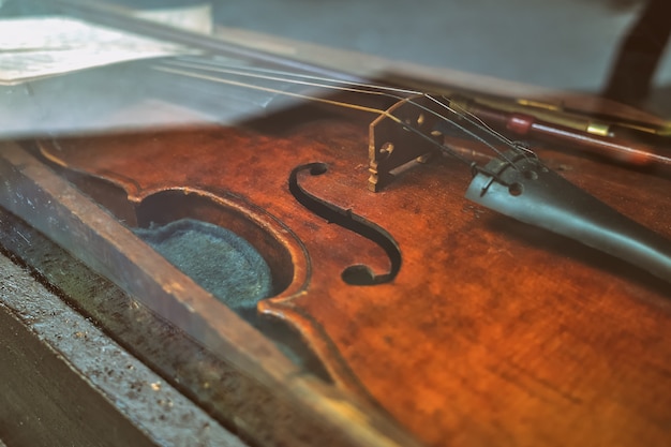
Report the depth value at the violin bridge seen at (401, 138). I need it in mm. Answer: 359 millimetres
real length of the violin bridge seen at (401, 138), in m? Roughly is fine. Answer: 0.04 metres
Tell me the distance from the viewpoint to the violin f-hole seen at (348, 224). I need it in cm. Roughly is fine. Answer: 35 centimetres
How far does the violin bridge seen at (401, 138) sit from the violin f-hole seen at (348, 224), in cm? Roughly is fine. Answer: 4 centimetres
